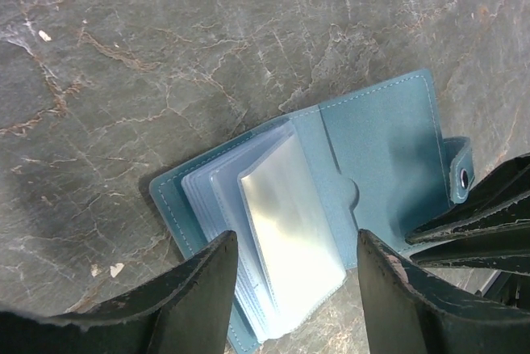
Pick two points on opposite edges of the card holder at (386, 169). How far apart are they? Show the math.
Physical size ≈ 8.5 cm
Edge pixels: (291, 113), (338, 252)
Size in pixels = √((338 − 291)² + (252 − 113)²) = 147 px
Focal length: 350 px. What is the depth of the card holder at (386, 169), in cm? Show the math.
Distance = focal length × physical size / size in pixels = 350 × 8.5 / 147 = 20.2 cm
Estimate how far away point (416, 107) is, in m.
0.18
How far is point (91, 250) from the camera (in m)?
0.14
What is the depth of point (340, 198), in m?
0.20
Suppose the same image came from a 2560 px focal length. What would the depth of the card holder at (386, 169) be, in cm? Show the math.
Distance = focal length × physical size / size in pixels = 2560 × 8.5 / 147 = 148.0 cm
